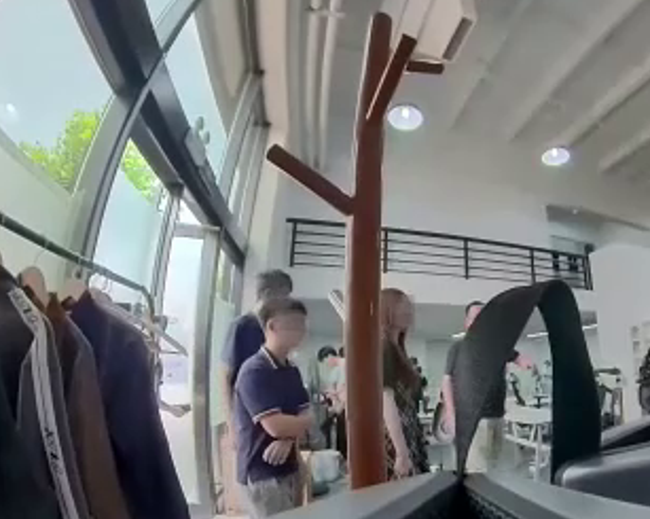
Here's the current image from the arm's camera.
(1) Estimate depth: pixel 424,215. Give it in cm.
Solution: about 509.1 centimeters
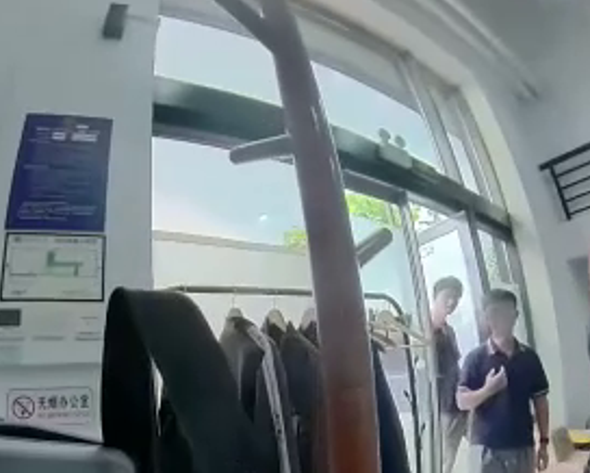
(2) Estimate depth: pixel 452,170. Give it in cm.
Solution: about 309.2 centimeters
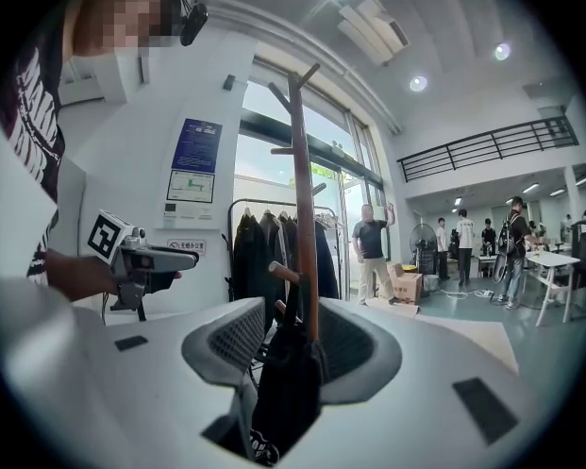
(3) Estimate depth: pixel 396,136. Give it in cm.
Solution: about 352.5 centimeters
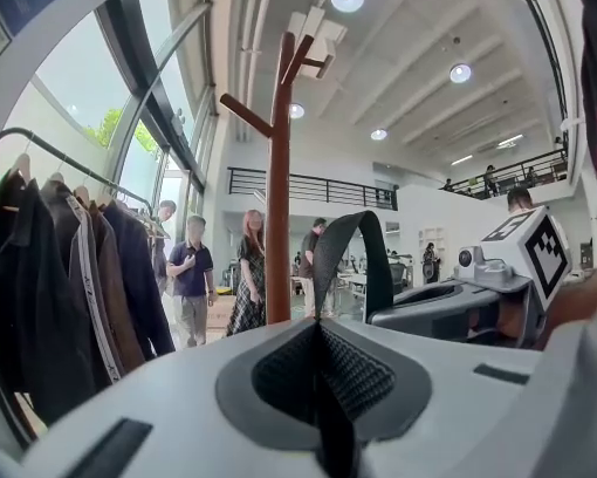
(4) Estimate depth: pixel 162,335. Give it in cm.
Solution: about 62.1 centimeters
